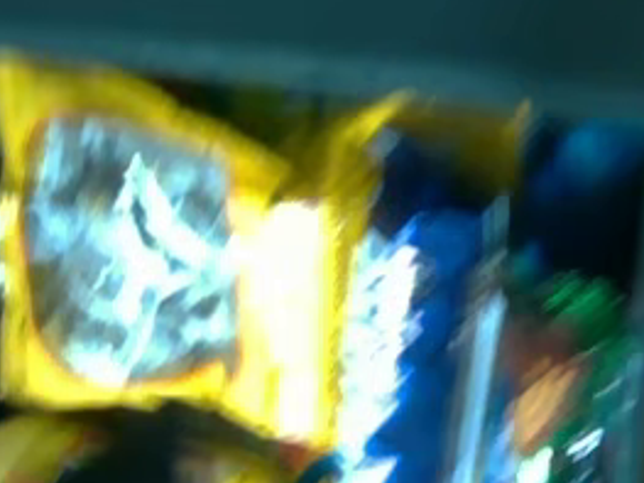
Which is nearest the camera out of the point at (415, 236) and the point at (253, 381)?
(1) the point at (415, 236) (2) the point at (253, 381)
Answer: 1
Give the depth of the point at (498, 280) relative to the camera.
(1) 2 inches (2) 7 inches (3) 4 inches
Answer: 2
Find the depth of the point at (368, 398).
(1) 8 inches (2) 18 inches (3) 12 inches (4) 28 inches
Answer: 1
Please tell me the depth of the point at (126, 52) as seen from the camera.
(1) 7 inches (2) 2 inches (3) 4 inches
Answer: 1
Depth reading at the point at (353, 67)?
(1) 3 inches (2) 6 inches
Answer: 2
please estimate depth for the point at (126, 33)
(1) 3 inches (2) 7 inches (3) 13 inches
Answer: 2
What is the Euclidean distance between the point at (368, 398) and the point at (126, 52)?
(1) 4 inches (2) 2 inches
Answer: 1
